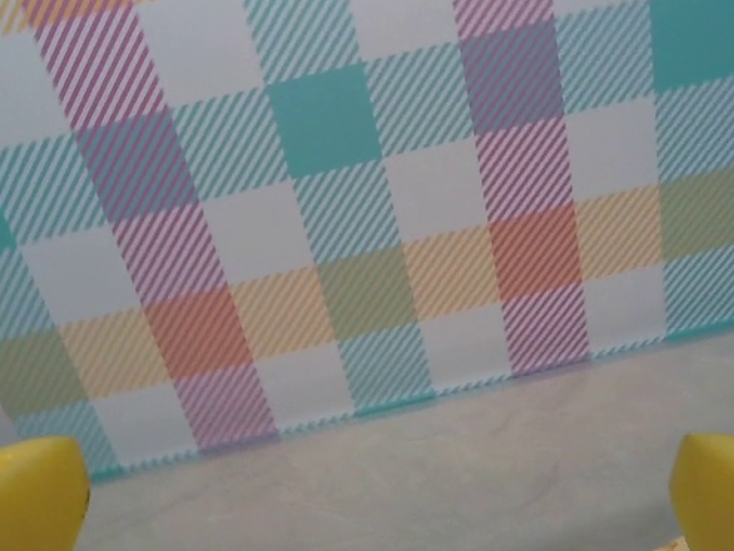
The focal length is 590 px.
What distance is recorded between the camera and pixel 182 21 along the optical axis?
0.481m

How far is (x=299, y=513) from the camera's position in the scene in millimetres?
512

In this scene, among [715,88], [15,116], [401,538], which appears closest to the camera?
[401,538]

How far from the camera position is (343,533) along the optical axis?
481mm

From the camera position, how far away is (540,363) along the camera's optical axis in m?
0.638

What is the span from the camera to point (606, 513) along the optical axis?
0.442 metres

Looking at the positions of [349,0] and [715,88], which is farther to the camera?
[715,88]

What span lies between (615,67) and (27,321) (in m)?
0.612

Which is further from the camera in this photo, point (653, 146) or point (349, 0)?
point (653, 146)

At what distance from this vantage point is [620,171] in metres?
0.563

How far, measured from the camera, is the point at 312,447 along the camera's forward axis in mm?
586

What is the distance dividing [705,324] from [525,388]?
0.224 meters

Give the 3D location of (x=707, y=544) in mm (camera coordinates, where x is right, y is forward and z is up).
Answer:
(51, 88, -40)

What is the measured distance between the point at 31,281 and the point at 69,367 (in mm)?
97

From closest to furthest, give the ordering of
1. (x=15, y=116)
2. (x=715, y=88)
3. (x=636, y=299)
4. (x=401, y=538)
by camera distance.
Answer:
(x=401, y=538)
(x=15, y=116)
(x=715, y=88)
(x=636, y=299)

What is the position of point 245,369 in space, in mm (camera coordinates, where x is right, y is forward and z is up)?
(-125, 611, -97)

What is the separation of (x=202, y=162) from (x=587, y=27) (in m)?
0.368

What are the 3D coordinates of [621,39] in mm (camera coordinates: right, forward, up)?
(232, 516, 215)

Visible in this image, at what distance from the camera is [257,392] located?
62.3 centimetres

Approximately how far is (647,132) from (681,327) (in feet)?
0.738

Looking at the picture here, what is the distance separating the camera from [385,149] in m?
0.536

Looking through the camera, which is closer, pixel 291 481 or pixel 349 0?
pixel 349 0

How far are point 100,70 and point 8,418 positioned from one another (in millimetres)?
374
